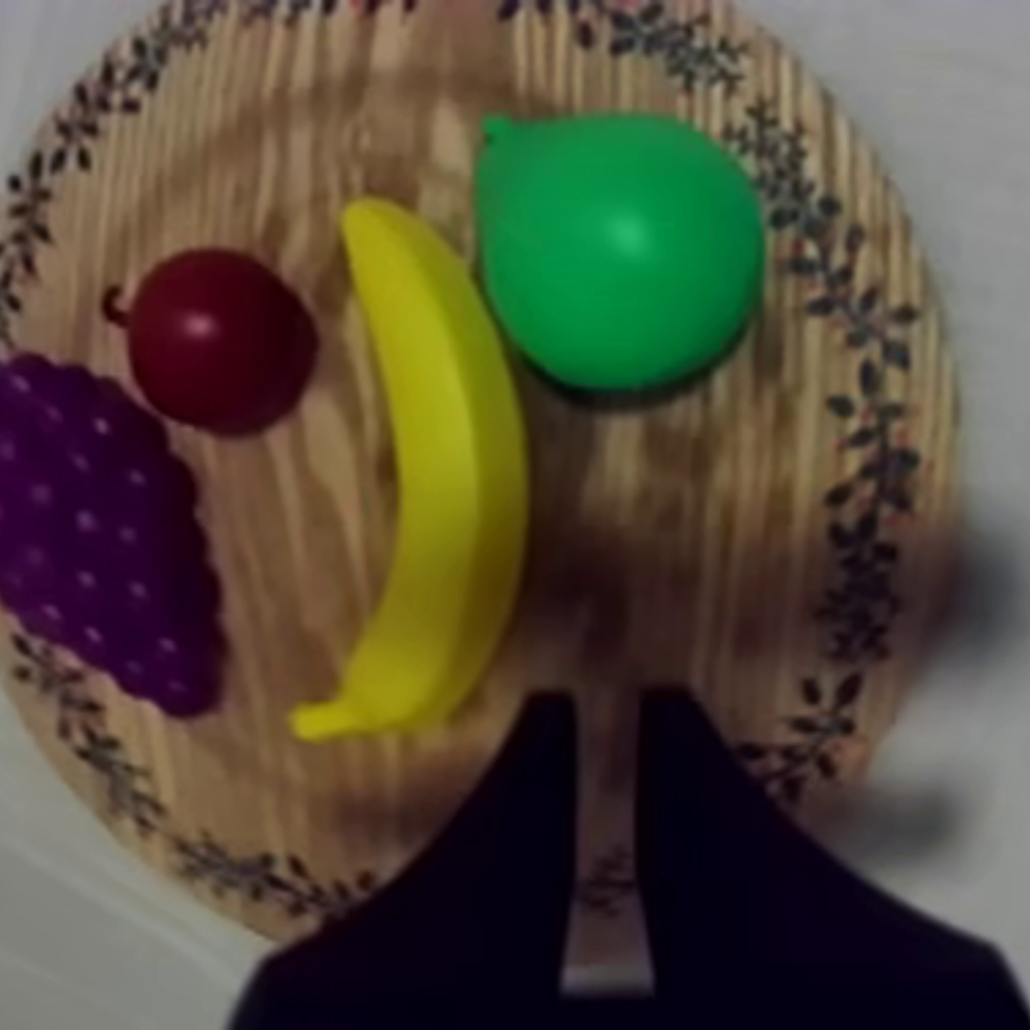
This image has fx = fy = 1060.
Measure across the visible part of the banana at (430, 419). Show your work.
Actual span ≈ 13.3 cm
Endpoints: (400, 728), (448, 246)
Span in the image = √((448 − 400)² + (728 − 246)²) = 484 px
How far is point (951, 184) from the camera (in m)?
0.279
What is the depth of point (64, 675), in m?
0.328
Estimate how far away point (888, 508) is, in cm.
27.8
